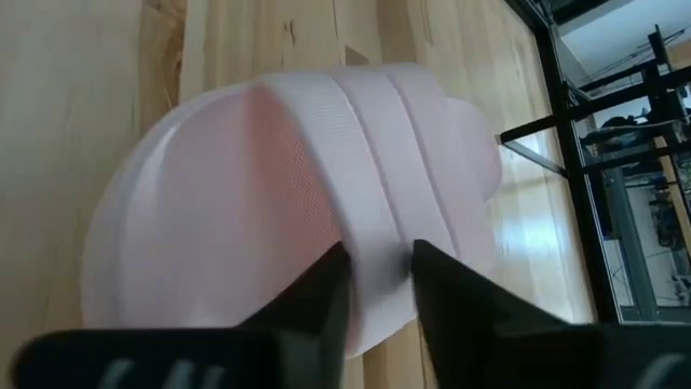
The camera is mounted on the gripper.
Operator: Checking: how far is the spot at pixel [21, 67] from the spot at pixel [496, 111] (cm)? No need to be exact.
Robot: Roughly 34 centimeters.
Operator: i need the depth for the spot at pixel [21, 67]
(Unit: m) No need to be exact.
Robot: Around 0.10 meters.
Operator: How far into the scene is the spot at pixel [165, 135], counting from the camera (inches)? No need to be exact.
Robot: It's 4 inches away.
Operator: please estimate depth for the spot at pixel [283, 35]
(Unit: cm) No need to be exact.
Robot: That's 17 centimeters.
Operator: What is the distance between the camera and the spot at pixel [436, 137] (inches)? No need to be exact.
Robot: Depth: 5 inches.
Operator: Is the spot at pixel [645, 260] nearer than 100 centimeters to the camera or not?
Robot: No.
